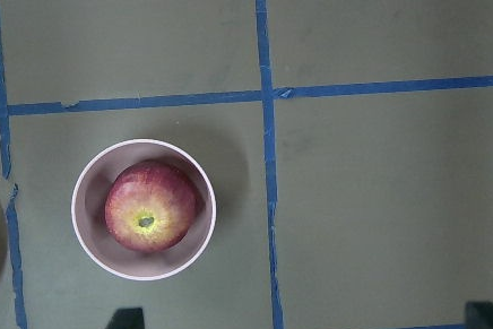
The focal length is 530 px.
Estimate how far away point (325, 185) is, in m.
0.494
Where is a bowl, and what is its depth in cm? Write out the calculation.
Location: (126, 262)
Opposite edges: (71, 209), (215, 209)
Size in the image = 215 - 71 = 144 px
Actual size ≈ 12.0 cm
Depth = focal length · actual size / size in the image = 530 · 12.0 / 144 = 44.2 cm
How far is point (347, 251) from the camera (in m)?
0.500
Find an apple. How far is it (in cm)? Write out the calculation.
Location: (150, 206)
Opposite edges: (130, 247), (171, 166)
Size in the image = √((171 - 130)² + (247 - 166)²) = 91 px
Actual size ≈ 7.5 cm
Depth = focal length · actual size / size in the image = 530 · 7.5 / 91 = 43.7 cm
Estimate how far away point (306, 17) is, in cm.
48.1
